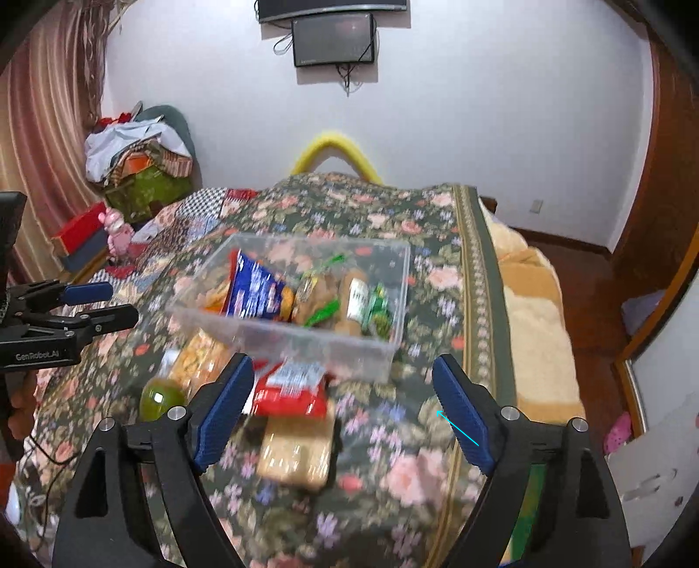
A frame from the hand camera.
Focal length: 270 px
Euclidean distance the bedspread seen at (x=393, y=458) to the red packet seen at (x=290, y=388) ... 113 mm
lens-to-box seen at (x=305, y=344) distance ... 235 mm
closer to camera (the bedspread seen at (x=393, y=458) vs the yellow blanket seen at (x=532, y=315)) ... the bedspread
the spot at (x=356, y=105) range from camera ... 1126 mm
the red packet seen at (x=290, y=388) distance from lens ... 172 mm
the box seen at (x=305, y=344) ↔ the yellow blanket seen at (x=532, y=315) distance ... 298 mm
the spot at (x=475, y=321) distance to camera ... 298 mm
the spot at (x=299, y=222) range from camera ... 479 mm
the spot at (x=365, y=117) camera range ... 1165 mm
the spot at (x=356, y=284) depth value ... 316 mm
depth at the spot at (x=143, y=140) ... 1014 mm
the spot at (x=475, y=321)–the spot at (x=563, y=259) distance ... 1640 mm
